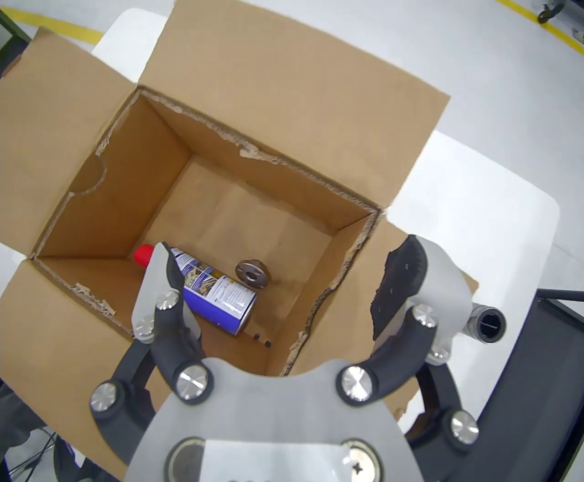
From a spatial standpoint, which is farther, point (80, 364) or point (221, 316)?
point (221, 316)

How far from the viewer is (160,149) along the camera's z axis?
316 millimetres

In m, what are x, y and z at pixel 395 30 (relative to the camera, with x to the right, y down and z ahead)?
(0.654, -1.188, 1.147)

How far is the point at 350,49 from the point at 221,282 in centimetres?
31.2

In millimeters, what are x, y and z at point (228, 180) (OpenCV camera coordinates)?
(-97, -94, 379)

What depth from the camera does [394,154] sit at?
0.660ft

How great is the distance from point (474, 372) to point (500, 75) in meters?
1.657

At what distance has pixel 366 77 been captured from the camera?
196 millimetres

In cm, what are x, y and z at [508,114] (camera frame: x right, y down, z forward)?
(124.3, -66.5, 105.4)

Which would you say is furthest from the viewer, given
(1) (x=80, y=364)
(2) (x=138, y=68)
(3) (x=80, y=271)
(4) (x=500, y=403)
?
(2) (x=138, y=68)

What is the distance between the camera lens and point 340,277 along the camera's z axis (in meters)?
0.211

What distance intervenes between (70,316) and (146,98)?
0.250 m

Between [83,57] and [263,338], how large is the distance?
43.2 centimetres

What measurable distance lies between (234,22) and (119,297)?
329 mm

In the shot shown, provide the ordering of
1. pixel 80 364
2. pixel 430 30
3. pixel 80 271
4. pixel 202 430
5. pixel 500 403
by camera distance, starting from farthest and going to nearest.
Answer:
pixel 430 30
pixel 500 403
pixel 80 271
pixel 80 364
pixel 202 430

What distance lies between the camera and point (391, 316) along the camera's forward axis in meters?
0.082

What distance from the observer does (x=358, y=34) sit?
1146 millimetres

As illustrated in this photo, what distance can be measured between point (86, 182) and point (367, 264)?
0.323 meters

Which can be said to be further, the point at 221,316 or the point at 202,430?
the point at 221,316

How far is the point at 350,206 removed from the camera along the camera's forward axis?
0.761ft

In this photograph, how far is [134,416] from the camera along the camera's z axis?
61 millimetres

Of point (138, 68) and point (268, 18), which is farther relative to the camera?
point (138, 68)

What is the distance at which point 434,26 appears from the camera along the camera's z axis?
114.5 cm
